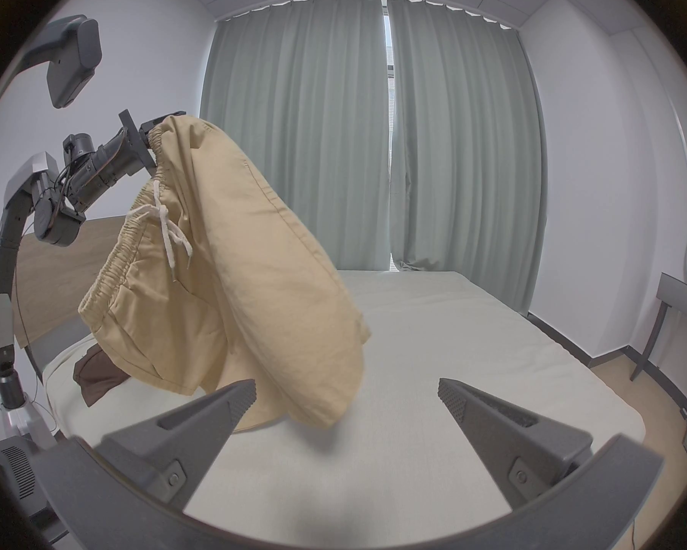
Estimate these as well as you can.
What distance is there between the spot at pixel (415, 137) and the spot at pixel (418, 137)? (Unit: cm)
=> ~2.3 centimetres
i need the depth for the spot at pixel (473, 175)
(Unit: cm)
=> About 120.1 centimetres.
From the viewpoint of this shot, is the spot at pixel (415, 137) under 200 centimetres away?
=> Yes.
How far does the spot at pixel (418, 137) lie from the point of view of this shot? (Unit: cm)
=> Around 113.1 centimetres.
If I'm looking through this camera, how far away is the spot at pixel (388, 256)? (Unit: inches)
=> Somewhere near 56.6 inches.
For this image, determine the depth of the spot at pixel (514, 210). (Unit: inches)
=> The depth is 47.1 inches.
